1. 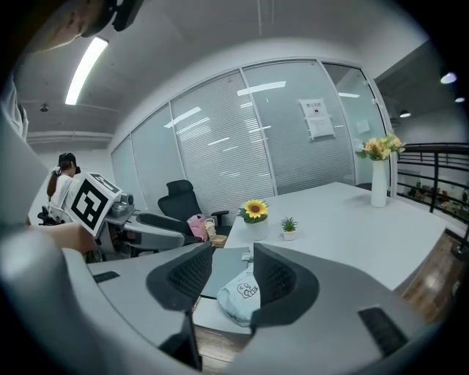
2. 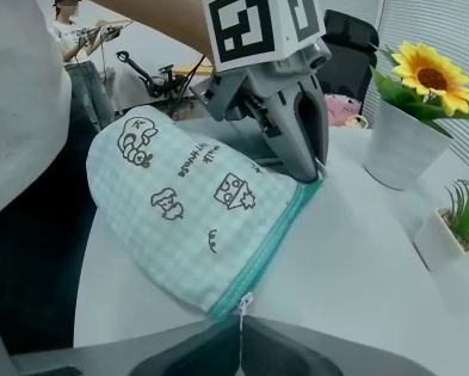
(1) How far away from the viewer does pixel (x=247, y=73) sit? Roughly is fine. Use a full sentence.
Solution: The z-distance from the camera to pixel (x=247, y=73) is 133 millimeters.
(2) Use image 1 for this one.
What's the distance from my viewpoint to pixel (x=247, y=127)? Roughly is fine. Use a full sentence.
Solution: In camera coordinates, pixel (x=247, y=127) has a depth of 1153 millimeters.
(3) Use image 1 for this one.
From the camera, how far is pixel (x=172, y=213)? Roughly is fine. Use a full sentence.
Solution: Seen from the camera, pixel (x=172, y=213) lies at a depth of 1007 millimeters.
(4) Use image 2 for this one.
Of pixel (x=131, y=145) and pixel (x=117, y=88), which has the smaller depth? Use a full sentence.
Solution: Of pixel (x=131, y=145) and pixel (x=117, y=88), the camera is closer to pixel (x=131, y=145).
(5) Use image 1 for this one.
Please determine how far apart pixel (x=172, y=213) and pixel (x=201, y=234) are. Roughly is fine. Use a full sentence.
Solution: Pixel (x=172, y=213) and pixel (x=201, y=234) are 374 millimeters apart.
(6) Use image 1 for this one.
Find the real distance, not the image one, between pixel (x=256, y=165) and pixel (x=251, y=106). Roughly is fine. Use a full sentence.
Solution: The straight-line distance between pixel (x=256, y=165) and pixel (x=251, y=106) is 696 millimeters.
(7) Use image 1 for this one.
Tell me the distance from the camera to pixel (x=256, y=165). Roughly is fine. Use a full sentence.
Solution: The distance from the camera to pixel (x=256, y=165) comes out to 1211 millimeters.
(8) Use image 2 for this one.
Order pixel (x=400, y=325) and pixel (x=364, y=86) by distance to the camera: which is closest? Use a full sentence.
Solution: From the camera's viewpoint, the closer of pixel (x=400, y=325) and pixel (x=364, y=86) is pixel (x=400, y=325).
